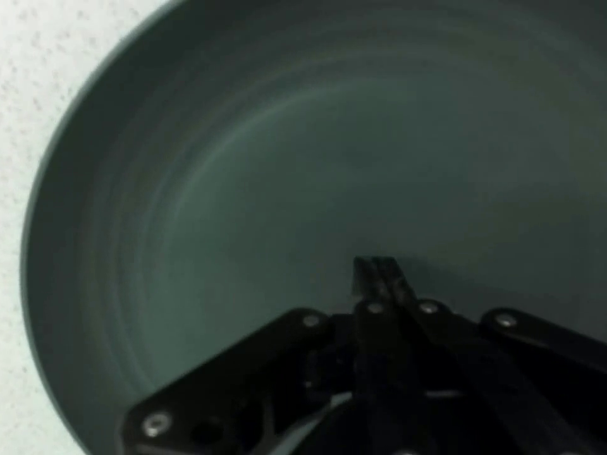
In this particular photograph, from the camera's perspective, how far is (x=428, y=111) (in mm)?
168

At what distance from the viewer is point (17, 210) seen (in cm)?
18.3

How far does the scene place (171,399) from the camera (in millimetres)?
91

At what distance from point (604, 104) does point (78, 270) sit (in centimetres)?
19.7

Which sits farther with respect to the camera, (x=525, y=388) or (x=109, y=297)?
(x=109, y=297)

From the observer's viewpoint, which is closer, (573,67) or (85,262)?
(573,67)

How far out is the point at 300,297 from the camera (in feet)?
0.629

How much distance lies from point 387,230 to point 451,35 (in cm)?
7.2

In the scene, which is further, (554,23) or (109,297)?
(109,297)

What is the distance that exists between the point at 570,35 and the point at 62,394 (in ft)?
0.719

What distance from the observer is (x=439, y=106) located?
16.8 centimetres

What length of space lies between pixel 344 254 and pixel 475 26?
92 mm

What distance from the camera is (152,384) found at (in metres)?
0.197

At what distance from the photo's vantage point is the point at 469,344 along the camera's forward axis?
0.105 metres

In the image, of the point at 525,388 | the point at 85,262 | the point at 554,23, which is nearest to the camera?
the point at 525,388

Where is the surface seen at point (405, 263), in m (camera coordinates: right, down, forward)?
(0.040, 0.014, 0.185)

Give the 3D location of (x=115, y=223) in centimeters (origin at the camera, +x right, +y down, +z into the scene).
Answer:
(-7.3, -0.2, 17.8)

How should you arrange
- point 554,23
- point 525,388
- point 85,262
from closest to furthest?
point 525,388 → point 554,23 → point 85,262

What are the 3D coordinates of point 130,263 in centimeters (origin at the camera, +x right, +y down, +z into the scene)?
(-7.0, 1.5, 18.5)

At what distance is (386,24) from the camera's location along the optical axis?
0.511 feet

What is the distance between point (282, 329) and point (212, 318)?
8.7 cm

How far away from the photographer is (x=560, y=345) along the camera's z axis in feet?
0.364

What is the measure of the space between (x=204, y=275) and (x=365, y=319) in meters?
0.089
